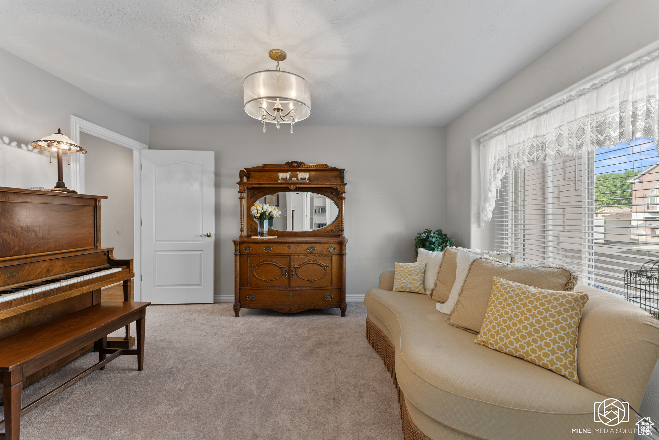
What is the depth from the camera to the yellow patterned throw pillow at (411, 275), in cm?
259.0
